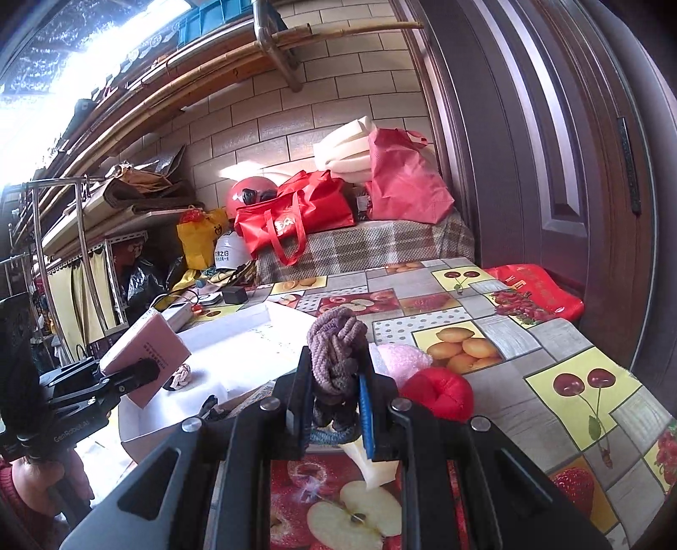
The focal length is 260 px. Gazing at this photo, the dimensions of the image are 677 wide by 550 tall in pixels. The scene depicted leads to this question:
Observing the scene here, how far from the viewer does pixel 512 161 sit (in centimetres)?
64.4

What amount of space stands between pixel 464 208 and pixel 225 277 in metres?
0.93

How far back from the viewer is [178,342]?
187mm

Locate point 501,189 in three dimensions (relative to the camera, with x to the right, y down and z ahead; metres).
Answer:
(0.537, -0.316, 0.680)

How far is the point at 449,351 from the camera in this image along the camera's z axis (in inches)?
12.05

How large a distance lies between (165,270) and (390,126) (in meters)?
1.23

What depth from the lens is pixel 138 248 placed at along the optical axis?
1.06 meters

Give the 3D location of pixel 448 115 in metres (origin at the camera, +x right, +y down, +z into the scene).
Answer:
(0.400, -0.605, 0.713)

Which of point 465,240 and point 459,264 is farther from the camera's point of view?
point 465,240

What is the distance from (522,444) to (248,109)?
1.47 meters

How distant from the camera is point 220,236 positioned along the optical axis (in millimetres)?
1044

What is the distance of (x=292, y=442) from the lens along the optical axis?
0.07 metres

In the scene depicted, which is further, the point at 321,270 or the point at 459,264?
the point at 321,270

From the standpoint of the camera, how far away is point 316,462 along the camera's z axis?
18.5cm

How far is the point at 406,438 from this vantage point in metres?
0.06

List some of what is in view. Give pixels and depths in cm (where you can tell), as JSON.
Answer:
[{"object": "purple-grey rope knot", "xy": [337, 351]}, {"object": "tray", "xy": [237, 368], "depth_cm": 34.7}, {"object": "red round cushion", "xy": [438, 394], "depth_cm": 18.7}]

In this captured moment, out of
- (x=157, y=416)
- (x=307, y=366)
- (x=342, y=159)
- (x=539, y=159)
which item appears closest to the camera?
(x=307, y=366)

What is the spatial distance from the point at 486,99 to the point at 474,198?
0.37 meters
